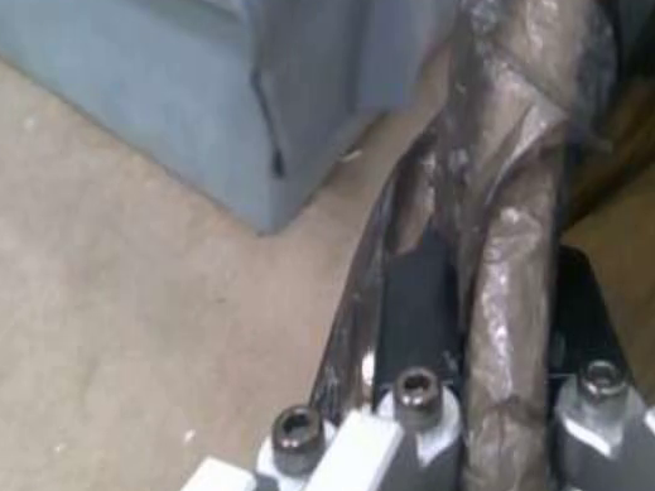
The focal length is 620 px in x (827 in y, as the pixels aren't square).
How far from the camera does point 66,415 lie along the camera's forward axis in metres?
0.513

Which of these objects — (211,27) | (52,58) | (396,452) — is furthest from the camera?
(52,58)

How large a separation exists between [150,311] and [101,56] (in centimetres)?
18.3

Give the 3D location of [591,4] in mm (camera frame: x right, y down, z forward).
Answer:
(49, -33, 109)

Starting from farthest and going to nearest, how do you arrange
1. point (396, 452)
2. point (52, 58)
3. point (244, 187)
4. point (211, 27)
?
point (52, 58) → point (244, 187) → point (211, 27) → point (396, 452)

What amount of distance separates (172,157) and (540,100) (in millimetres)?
542

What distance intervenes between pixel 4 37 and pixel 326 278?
0.403 metres

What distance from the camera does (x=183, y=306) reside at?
56.5 cm

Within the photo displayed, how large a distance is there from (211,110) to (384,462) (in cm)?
46.5

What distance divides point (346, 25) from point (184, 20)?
13.8 cm

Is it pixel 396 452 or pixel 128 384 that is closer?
pixel 396 452

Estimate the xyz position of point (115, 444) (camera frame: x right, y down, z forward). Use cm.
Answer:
(-15.5, 11.2, 50.0)

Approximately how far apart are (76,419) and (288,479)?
45.6 cm

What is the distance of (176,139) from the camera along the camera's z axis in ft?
1.947

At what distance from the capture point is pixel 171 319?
0.557 meters

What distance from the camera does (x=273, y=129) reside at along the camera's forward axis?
0.413 metres

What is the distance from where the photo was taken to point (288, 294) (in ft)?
1.864

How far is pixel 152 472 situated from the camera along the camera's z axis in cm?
48.7

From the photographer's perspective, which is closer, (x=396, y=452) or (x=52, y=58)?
(x=396, y=452)

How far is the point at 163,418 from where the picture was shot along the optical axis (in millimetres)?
510

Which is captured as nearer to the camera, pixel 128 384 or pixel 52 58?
pixel 128 384

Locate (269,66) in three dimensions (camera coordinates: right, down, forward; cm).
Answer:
(-3.3, -8.1, 38.7)

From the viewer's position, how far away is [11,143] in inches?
26.49
